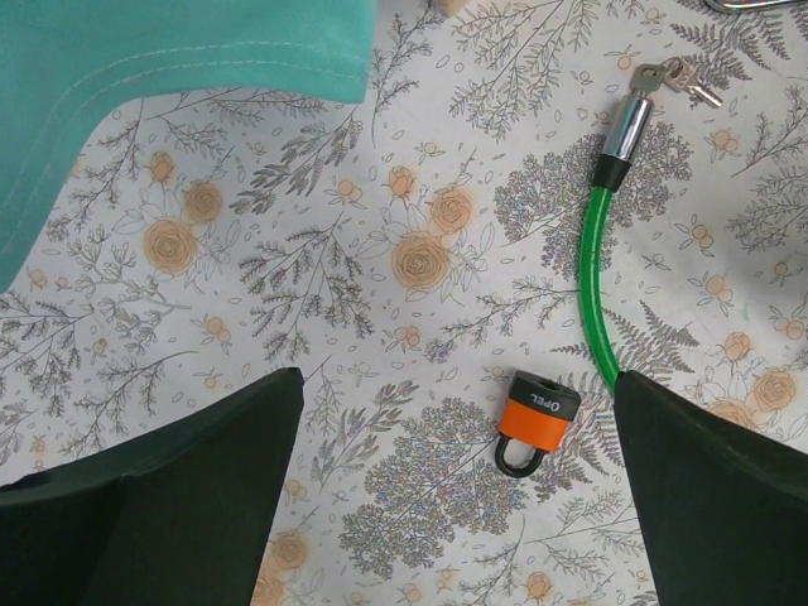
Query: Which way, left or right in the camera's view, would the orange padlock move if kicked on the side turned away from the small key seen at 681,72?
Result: right
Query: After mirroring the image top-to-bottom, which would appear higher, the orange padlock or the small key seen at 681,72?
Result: the orange padlock
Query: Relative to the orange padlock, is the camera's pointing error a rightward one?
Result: no
